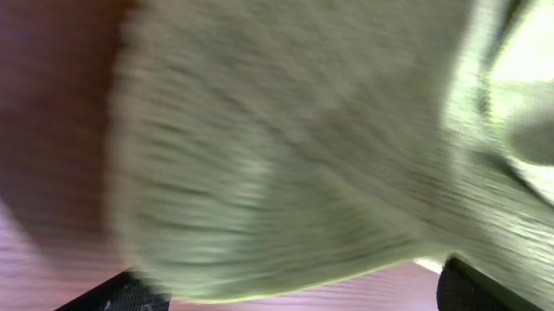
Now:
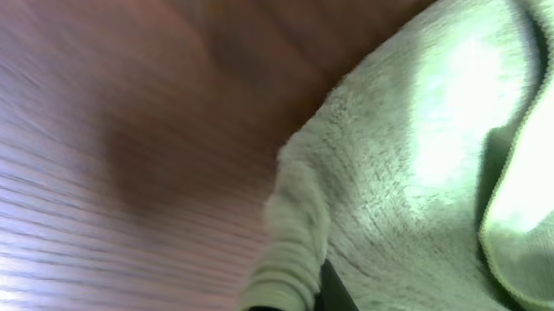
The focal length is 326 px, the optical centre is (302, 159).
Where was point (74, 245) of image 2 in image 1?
out of view
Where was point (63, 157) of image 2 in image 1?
out of view
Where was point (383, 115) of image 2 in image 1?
out of view
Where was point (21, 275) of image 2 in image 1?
out of view
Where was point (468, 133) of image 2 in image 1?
out of view
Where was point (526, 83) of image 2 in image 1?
out of view
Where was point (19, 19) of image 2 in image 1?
out of view
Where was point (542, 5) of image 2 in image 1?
out of view
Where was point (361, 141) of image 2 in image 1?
out of view
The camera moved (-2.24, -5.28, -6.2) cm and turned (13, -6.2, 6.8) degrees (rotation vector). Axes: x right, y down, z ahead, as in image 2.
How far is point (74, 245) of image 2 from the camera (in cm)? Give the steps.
Match in image 1: out of view, so can't triangulate
Depth ≈ 9.4 cm
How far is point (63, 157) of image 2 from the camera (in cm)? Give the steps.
Match in image 1: out of view, so can't triangulate
Depth ≈ 8.7 cm
